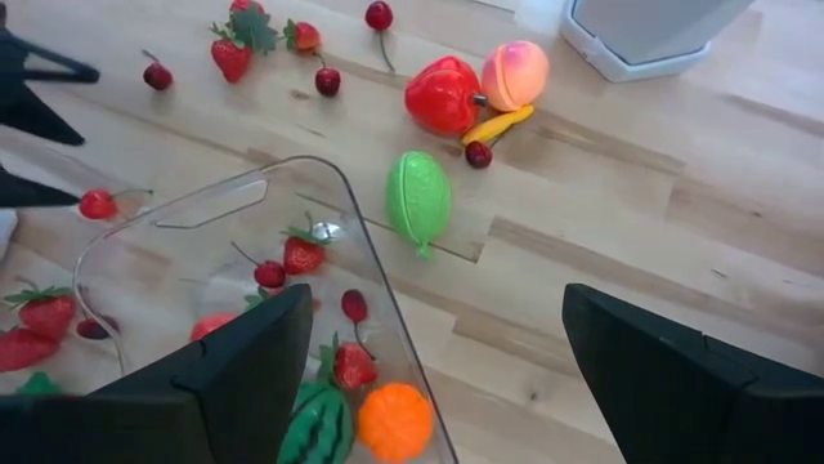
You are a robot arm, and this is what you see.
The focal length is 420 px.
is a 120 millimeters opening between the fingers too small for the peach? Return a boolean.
false
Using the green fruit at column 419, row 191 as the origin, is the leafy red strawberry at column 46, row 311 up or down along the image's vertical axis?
down
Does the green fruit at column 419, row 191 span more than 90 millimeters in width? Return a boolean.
false
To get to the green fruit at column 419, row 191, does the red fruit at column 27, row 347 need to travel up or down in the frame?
up
